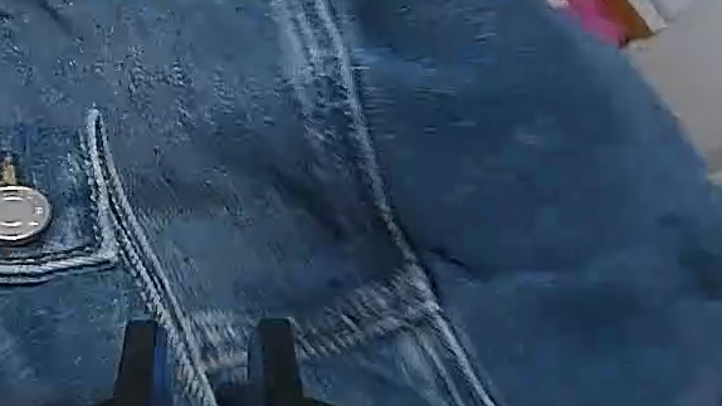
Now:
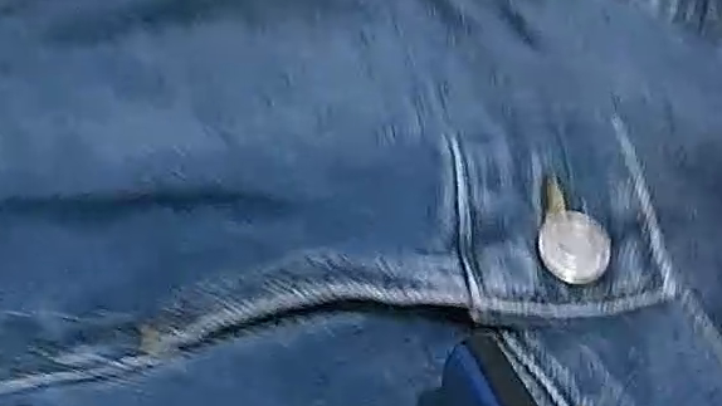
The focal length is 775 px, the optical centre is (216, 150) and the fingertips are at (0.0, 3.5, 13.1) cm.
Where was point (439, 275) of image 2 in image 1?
out of view
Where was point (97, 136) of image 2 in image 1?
out of view
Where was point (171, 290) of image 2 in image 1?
out of view
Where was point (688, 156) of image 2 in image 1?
[207, 124]
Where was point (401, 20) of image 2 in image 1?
out of view
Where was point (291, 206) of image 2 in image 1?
out of view
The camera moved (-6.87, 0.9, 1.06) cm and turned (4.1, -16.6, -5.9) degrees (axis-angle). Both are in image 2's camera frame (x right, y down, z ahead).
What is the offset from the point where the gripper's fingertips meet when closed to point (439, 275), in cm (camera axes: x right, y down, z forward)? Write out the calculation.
In image 1: out of view, so can't triangulate
Estimated depth ≈ 15.3 cm
Right of the camera ≈ 4.6 cm
Down from the camera ≈ 2.6 cm
From the fingertips = (right, down, depth) - fingertips = (4.6, 2.6, 15.3) - (0.0, 3.5, 13.1) = (4.6, -0.9, 2.2) cm
Between the fingers? no
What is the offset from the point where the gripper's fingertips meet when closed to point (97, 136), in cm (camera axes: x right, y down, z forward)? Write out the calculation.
In image 1: out of view, so can't triangulate
Estimated depth ≈ 19.8 cm
Right of the camera = (x - centre x) · depth / focal length = (97 - 216) · 19.8 / 775 = -3.0 cm
Down from the camera = (y - centre y) · depth / focal length = (136 - 150) · 19.8 / 775 = -0.4 cm
From the fingertips = (right, down, depth) - fingertips = (-3.0, -0.4, 19.8) - (0.0, 3.5, 13.1) = (-3.0, -3.9, 6.7) cm
Between the fingers? no
